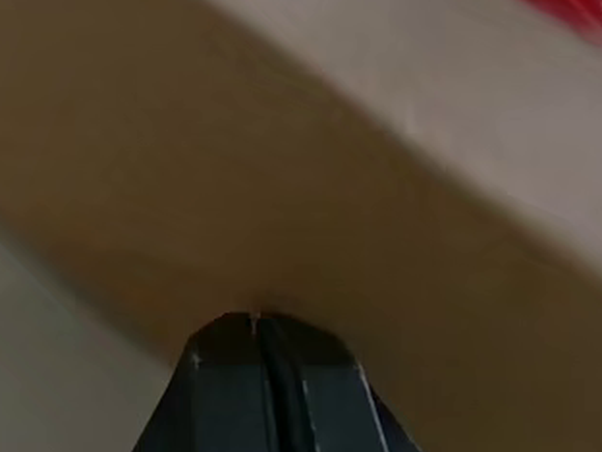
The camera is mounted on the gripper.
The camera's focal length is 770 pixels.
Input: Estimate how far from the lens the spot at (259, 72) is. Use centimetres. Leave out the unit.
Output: 8.1
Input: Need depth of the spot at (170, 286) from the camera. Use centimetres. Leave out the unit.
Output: 9.9
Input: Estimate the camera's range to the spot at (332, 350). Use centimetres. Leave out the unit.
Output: 7.6
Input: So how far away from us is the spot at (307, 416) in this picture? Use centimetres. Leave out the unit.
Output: 6.7
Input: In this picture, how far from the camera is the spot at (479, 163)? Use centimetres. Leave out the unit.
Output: 7.9
